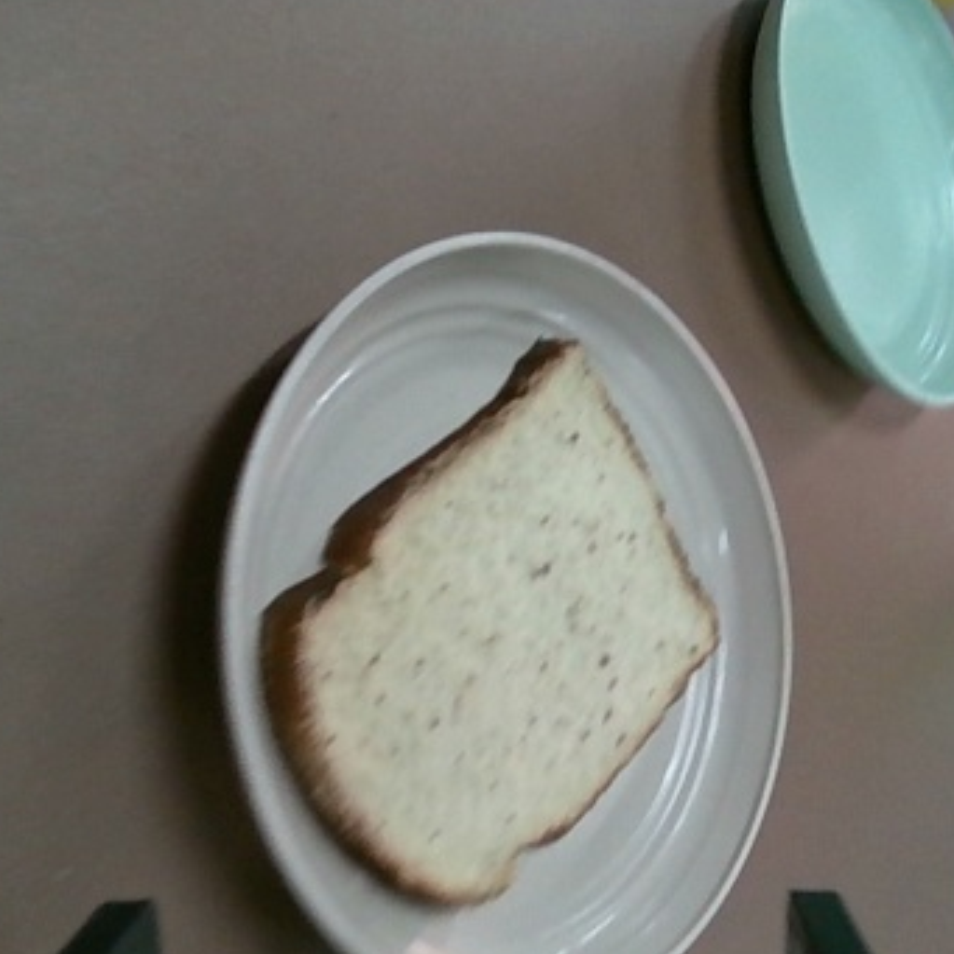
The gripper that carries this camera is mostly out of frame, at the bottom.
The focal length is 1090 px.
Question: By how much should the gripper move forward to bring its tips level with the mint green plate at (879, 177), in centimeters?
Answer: 34.0

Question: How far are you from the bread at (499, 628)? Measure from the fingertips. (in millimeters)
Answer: 120

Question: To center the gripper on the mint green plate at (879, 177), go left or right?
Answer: right

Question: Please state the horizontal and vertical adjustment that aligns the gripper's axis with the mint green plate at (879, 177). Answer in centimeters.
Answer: right by 15.9, then up by 18.4

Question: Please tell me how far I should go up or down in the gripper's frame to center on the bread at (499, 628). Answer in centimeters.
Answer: up by 2.2

